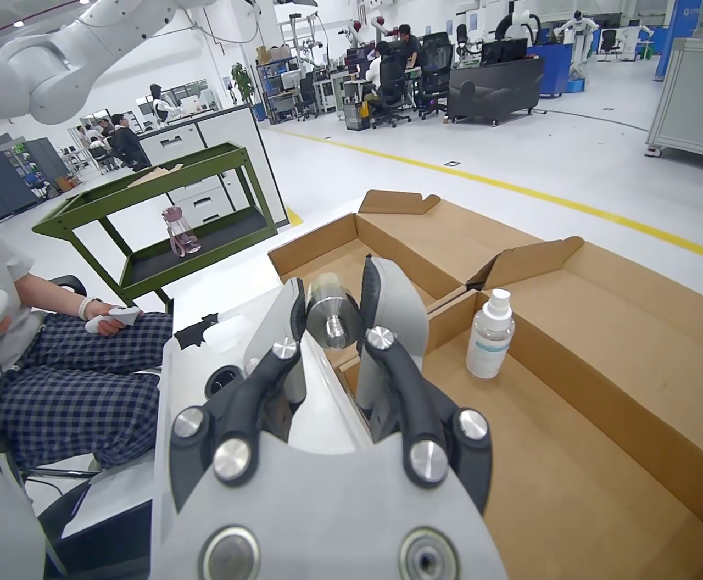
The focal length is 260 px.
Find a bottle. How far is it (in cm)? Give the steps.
Pixel: (489, 338)
Endpoints: (471, 329), (511, 339)
Size in pixels = √((511 - 471)² + (339 - 329)²) = 41 px
Physical size ≈ 4.0 cm
Depth = focal length · physical size / size in pixels = 260 · 4.0 / 41 = 25.4 cm
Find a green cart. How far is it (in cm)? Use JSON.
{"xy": [149, 192], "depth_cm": 84.3}
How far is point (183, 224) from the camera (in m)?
1.142
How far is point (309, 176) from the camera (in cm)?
294.8
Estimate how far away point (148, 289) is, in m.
1.014
